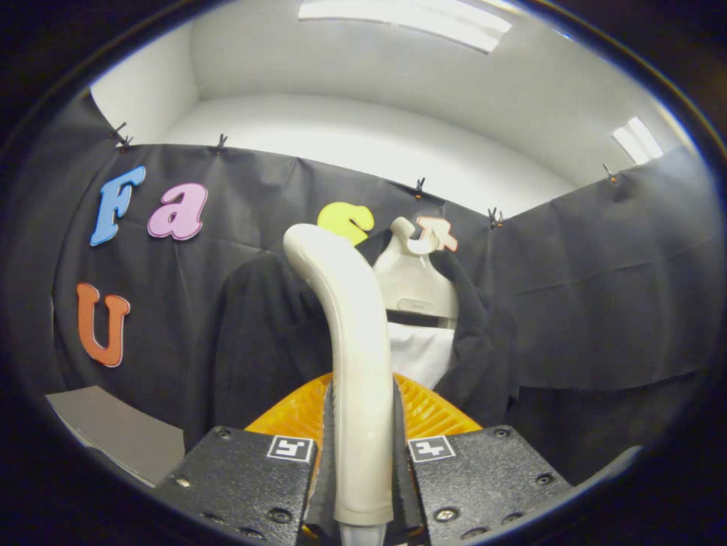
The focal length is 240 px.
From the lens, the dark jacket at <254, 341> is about 19 centimetres away.
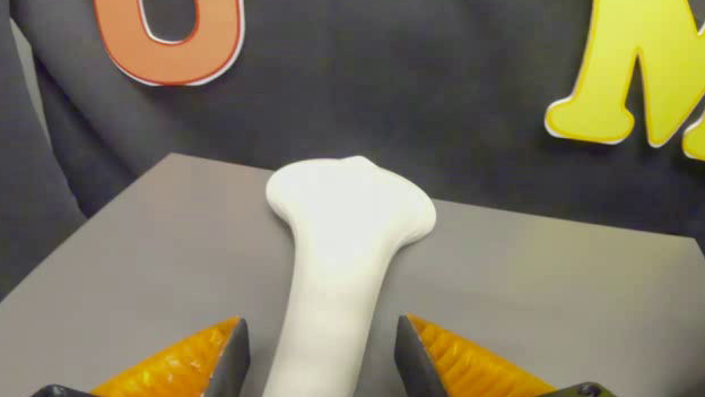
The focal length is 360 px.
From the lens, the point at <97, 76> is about 42 centimetres away.
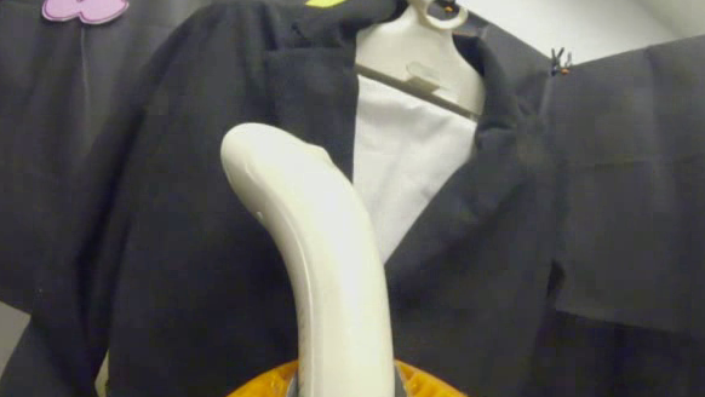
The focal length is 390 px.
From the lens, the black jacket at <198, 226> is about 22 centimetres away.
